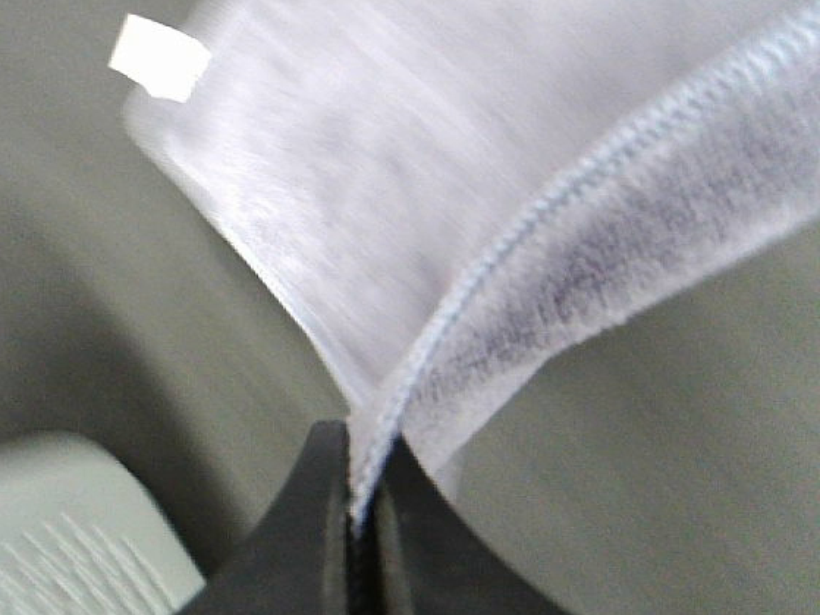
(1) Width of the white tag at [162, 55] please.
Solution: About 3.1 cm
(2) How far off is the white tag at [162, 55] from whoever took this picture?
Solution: About 32.2 cm
